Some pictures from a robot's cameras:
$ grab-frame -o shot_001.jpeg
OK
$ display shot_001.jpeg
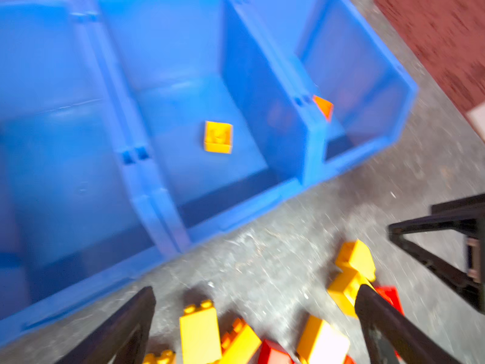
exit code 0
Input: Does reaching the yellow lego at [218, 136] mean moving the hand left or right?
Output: left
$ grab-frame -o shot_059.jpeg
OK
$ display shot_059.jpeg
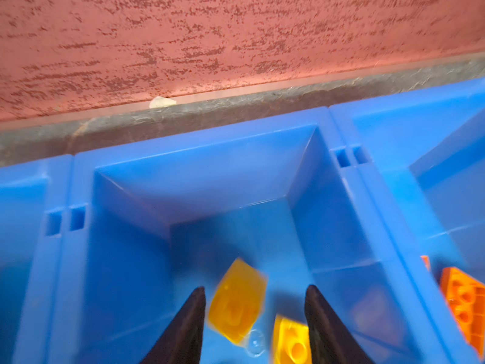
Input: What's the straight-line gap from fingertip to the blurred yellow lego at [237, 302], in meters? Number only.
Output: 0.049
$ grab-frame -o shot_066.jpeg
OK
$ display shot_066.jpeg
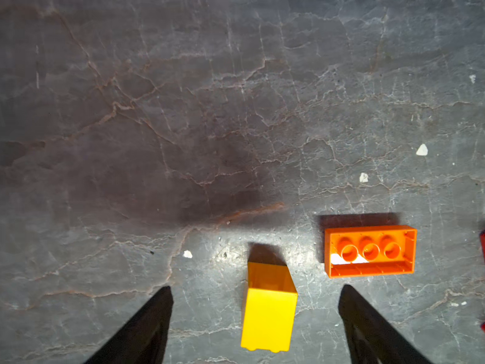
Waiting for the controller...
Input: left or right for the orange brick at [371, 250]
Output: right
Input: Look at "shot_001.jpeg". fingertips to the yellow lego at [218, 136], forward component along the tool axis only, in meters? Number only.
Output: 0.207
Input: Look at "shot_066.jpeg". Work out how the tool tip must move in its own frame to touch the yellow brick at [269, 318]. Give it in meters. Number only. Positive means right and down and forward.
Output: (+0.010, +0.044, +0.018)
